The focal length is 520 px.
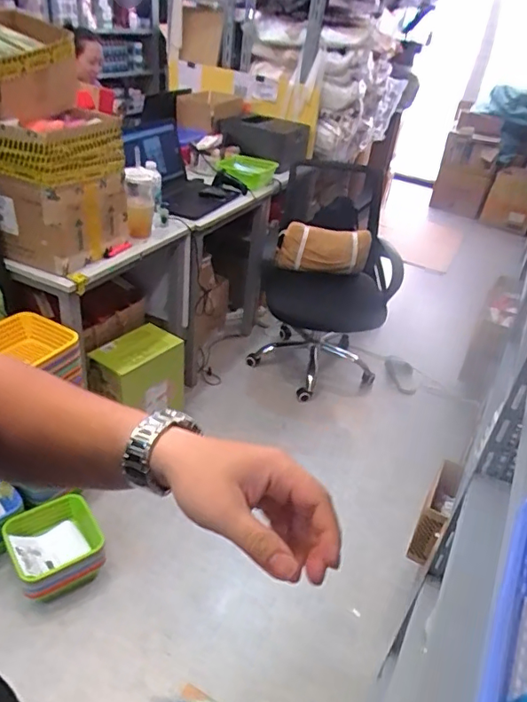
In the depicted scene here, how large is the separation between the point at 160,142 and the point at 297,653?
1813mm

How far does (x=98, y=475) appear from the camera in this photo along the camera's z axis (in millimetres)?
408

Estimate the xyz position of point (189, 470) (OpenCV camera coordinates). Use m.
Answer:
(-0.051, 0.083, 0.361)

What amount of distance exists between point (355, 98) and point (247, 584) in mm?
2133

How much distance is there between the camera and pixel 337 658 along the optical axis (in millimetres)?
1365

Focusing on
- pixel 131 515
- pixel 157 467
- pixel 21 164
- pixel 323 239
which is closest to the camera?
pixel 157 467

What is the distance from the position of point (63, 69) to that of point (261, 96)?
1.42 m

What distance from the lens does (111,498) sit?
166.6cm

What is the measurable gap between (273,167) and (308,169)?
6.48 inches

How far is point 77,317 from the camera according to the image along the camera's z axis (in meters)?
1.44

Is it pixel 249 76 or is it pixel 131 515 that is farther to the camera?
pixel 249 76

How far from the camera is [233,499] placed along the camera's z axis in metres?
0.34

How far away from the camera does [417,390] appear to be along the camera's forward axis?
226.2 cm

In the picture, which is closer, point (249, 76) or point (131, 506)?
point (131, 506)

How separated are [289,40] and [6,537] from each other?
2237mm

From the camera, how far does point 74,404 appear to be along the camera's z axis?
0.41 m

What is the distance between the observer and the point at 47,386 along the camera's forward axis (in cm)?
42.3

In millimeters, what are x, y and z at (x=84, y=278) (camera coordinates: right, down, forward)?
(-482, -196, 1414)

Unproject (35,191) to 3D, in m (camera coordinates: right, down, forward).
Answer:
(-0.551, -0.386, 1.270)

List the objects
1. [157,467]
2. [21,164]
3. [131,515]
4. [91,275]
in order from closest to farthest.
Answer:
[157,467], [21,164], [91,275], [131,515]

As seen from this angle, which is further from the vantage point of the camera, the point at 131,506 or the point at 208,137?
the point at 208,137

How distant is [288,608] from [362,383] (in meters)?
1.04

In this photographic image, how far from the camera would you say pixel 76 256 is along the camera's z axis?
1397 mm
